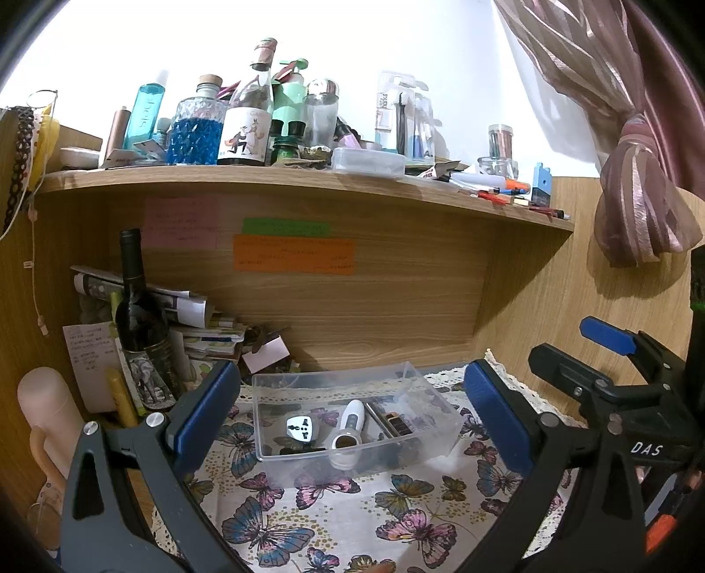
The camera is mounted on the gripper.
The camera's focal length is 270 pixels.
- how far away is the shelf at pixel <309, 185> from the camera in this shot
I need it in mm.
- 222 mm.
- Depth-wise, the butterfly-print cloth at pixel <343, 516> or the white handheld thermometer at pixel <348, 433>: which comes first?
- The butterfly-print cloth.
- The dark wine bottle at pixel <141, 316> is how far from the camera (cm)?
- 23.8 cm.
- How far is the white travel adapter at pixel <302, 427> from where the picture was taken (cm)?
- 31.9 cm.
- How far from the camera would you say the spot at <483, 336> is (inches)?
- 22.2 in.
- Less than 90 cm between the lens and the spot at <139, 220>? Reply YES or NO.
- YES.
